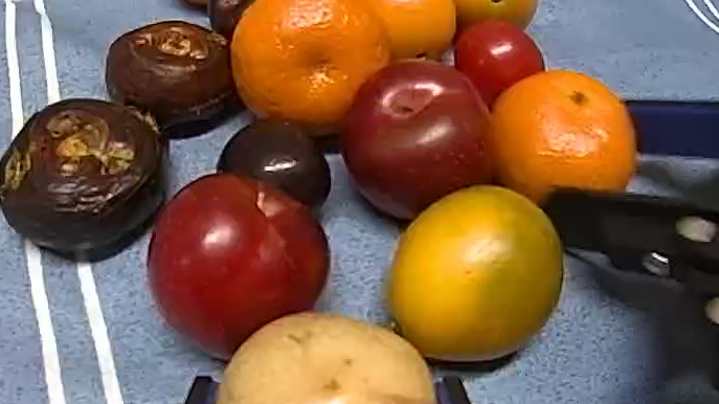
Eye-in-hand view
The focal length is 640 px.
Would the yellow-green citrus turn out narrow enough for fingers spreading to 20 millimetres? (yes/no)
no

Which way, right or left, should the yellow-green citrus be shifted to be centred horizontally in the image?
left

